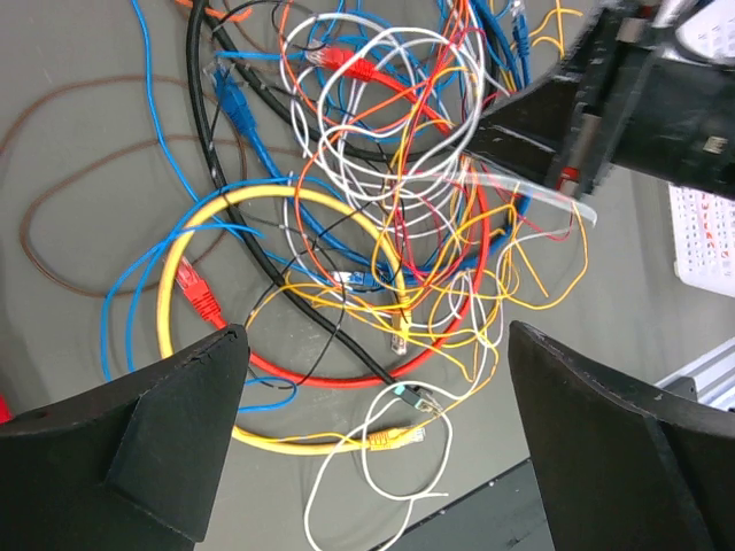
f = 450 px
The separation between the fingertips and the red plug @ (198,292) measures 14.5 centimeters.
